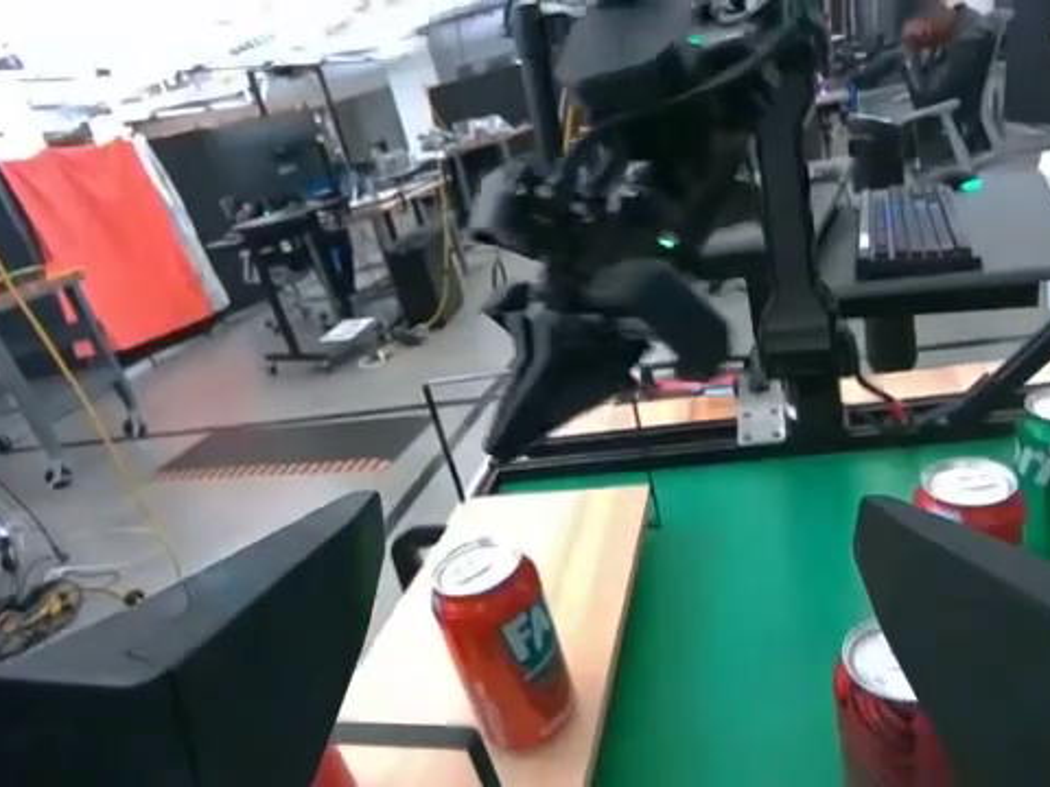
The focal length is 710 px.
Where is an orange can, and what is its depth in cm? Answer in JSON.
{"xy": [502, 637], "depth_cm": 40.2}
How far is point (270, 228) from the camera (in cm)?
414.2
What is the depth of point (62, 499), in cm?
345.0
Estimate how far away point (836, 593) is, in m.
0.556
